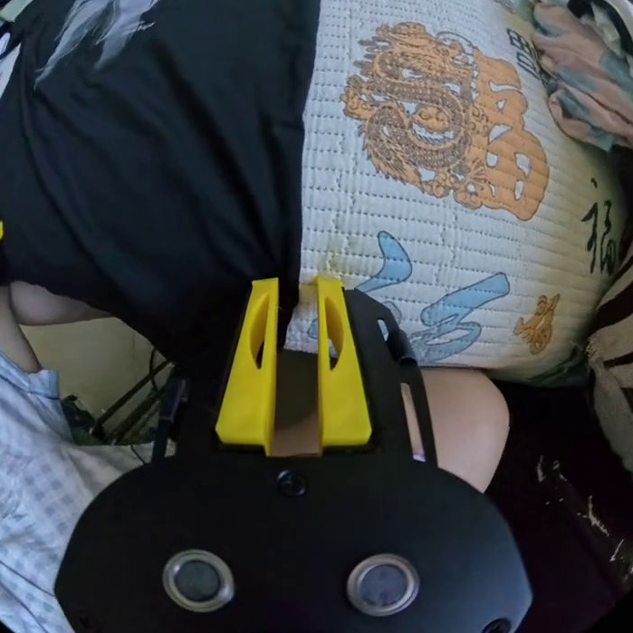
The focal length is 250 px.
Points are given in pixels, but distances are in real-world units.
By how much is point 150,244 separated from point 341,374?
173mm

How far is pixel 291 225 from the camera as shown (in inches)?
6.22

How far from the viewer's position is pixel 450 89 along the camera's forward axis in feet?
0.434

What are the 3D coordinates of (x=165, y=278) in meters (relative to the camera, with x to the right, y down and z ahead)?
(-0.115, -0.027, 0.171)

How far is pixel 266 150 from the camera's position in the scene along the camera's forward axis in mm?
144

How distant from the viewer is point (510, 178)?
152mm

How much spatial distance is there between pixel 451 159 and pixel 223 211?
0.557 feet

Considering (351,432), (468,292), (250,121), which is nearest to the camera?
(351,432)

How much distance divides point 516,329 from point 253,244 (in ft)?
0.738

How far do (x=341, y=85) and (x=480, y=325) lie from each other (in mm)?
210

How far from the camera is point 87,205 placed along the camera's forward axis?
0.149m

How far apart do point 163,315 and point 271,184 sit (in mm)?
132

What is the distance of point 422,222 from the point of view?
158 mm

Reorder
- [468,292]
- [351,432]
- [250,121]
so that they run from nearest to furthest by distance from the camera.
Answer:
1. [351,432]
2. [250,121]
3. [468,292]

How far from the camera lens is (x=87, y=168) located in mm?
140

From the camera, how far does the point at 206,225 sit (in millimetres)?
158

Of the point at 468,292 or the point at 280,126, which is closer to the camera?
the point at 280,126

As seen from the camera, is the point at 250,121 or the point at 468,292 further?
the point at 468,292

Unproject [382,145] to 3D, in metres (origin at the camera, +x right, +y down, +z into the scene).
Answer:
(0.048, -0.116, 0.147)

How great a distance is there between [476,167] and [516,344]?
15.2 cm

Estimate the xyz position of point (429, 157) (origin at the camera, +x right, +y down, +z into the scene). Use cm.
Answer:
(8.3, -11.0, 14.9)

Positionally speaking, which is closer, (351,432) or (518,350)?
(351,432)

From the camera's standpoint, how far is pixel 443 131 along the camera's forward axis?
14.3 cm
